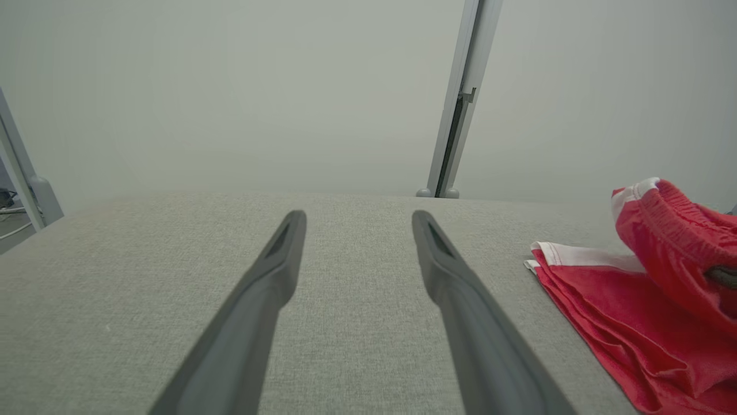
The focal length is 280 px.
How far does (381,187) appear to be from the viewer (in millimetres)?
747

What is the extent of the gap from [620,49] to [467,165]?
43.8 centimetres

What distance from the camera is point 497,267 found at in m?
0.28

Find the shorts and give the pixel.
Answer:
(622, 310)

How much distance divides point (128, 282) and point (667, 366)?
421mm

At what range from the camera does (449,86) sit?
2.104 feet

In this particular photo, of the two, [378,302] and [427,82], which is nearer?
[378,302]

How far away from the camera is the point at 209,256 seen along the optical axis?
0.897 feet

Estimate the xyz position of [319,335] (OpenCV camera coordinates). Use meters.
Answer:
(-0.034, 0.100, 0.205)

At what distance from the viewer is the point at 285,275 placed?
0.08m

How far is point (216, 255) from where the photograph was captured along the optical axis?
0.904ft

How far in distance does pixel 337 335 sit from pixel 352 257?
3.56 inches

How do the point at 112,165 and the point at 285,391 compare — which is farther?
the point at 112,165

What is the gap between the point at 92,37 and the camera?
54.2cm

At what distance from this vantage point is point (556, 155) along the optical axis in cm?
74.3

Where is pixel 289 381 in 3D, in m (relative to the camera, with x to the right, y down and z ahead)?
(-0.048, 0.116, 0.176)

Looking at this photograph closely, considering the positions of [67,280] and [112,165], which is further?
[112,165]

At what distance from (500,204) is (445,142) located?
12.29 inches
